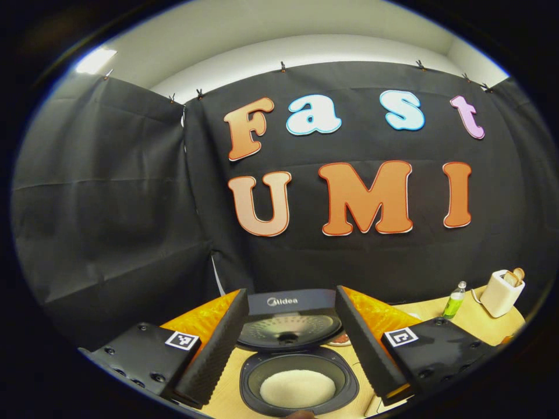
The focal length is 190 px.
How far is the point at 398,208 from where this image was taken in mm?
582

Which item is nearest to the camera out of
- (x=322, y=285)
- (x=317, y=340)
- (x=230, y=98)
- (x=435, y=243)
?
(x=317, y=340)

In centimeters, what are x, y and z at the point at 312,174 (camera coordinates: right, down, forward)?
(13.1, -16.0, 72.2)

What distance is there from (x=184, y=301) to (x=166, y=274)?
0.623ft

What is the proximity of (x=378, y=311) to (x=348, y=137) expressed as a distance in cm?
71.7

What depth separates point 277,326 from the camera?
25.6cm

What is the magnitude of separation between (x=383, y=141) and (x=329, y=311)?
678mm

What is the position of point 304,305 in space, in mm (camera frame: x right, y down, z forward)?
(30, 136, 203)

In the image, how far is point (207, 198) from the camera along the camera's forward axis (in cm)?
97.2

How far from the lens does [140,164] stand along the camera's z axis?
649 millimetres

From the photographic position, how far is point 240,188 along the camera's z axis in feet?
2.856

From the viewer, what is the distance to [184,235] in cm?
83.8

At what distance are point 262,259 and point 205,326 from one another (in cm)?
82.4

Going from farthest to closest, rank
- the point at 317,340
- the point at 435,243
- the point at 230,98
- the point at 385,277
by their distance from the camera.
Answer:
the point at 230,98 → the point at 385,277 → the point at 435,243 → the point at 317,340

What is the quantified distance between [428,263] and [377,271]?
22.6 cm

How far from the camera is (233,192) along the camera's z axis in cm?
90.6

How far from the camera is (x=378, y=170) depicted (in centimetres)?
60.3

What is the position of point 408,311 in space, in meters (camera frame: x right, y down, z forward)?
(0.511, 0.466, 0.500)

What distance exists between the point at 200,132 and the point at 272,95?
0.503m

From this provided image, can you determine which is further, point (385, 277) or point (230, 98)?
point (230, 98)

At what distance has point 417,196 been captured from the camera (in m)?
0.549

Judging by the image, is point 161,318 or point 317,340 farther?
point 161,318
